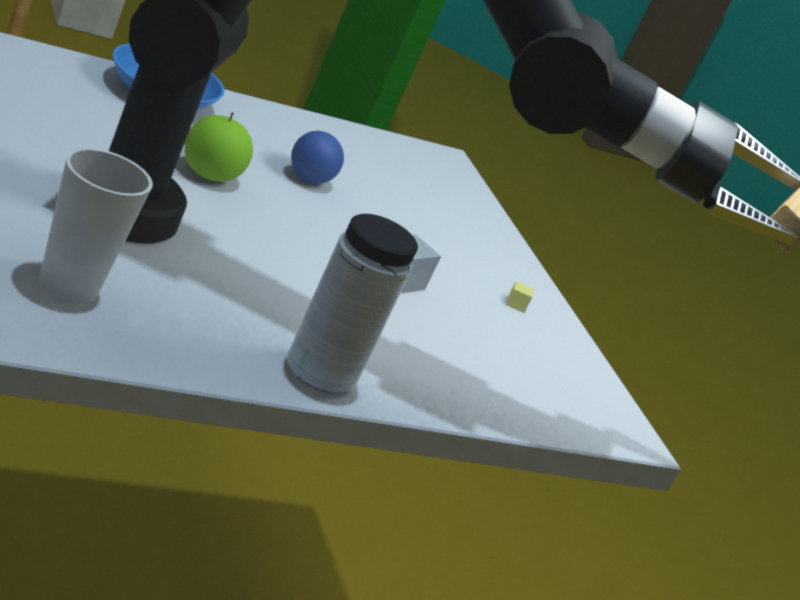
Next, the distance between the cup at column 91, row 222 and the jar at column 352, row 303.
Around 0.22 m, point to point.
I'm curious how wide the cup at column 91, row 222 is.
About 0.06 m.
Measure the width of the ball at column 317, row 157 from the image.
Looks like 0.05 m.
need width of the jar at column 352, row 303
I'd put it at 0.06 m.
Give me a length estimate for the cup at column 91, row 222.
Looks like 0.12 m.
